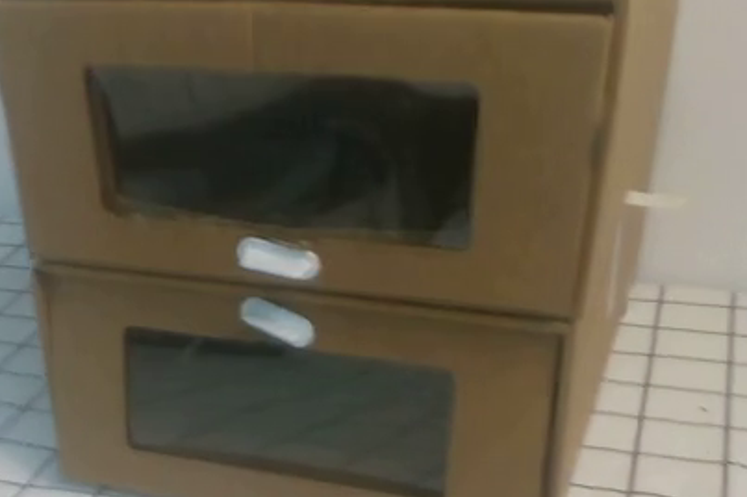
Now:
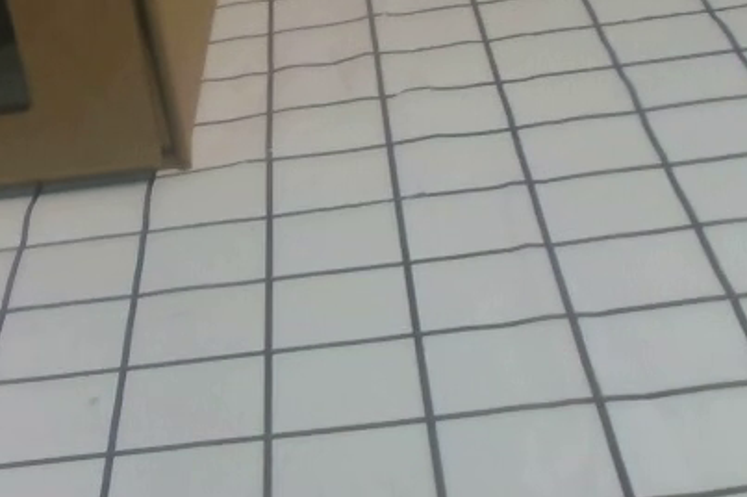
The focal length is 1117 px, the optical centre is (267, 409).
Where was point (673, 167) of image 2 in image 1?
out of view
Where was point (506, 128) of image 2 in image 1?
out of view
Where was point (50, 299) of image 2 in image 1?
out of view
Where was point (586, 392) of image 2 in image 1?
out of view
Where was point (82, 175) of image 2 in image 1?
out of view
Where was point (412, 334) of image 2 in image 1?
out of view
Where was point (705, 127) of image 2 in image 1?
out of view
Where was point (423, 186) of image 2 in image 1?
out of view
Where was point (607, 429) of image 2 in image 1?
out of view
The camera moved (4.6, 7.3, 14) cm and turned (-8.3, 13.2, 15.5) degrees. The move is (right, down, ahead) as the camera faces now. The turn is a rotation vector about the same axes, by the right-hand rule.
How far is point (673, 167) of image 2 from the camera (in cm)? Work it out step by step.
Match in image 1: out of view, so can't triangulate
Estimated depth ≈ 40.4 cm
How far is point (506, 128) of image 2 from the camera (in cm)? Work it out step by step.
Match in image 1: out of view, so can't triangulate
Estimated depth ≈ 44.1 cm
